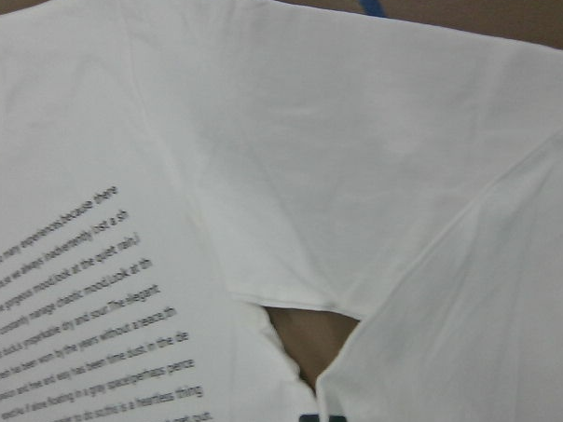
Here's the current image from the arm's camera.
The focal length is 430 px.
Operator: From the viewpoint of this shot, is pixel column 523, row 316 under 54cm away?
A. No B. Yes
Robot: B. Yes
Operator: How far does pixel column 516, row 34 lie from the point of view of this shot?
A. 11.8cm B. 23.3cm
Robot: B. 23.3cm
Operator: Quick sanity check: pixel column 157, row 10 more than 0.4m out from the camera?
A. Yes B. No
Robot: B. No
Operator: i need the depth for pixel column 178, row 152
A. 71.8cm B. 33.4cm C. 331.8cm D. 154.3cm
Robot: B. 33.4cm
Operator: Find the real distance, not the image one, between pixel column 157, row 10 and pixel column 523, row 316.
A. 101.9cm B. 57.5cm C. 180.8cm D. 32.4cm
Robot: D. 32.4cm
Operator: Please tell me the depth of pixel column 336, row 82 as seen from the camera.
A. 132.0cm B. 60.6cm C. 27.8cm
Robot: C. 27.8cm
